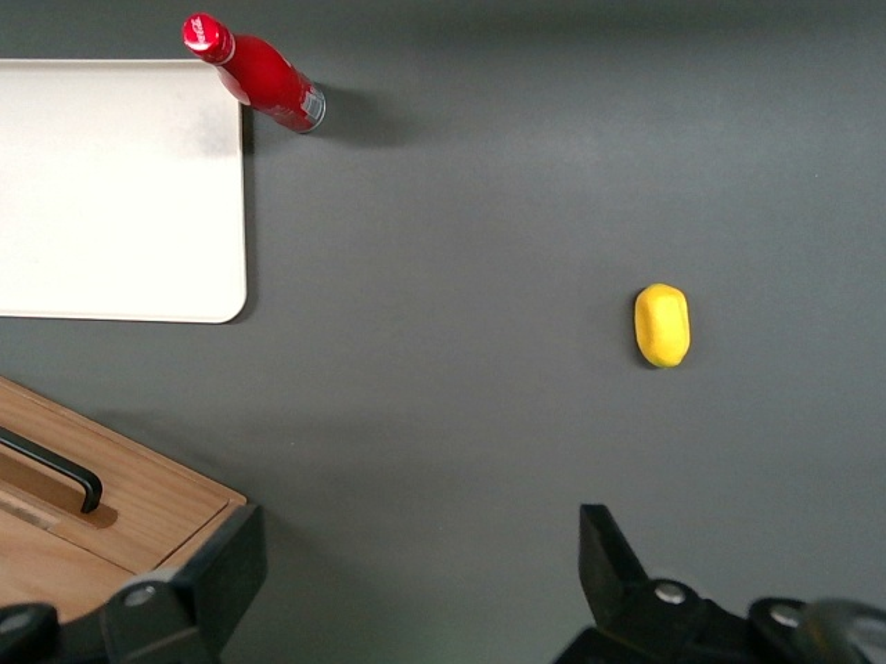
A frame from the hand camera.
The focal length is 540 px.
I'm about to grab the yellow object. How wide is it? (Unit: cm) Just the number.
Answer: 4.7
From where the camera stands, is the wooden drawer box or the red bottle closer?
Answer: red bottle
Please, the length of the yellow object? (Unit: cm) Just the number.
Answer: 8.2
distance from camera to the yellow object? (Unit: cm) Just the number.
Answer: 50.1
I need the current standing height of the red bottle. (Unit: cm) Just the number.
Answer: 17.1
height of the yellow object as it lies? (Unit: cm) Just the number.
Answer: 4.6
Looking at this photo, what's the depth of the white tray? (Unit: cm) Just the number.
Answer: 55.7
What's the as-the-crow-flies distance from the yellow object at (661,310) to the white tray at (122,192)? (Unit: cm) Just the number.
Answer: 56.1
